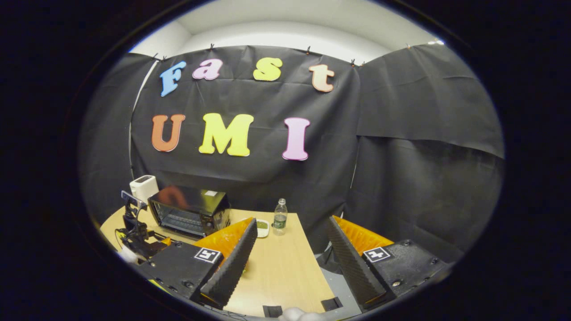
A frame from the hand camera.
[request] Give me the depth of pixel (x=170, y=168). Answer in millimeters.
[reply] 805 mm
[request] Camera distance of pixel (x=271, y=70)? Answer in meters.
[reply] 0.812 m
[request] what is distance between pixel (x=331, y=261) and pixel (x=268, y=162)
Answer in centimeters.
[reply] 126.9 cm
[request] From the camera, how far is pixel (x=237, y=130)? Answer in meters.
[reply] 0.861 m
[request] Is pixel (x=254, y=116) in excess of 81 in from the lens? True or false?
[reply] False
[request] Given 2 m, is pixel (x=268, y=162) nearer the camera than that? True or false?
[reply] True
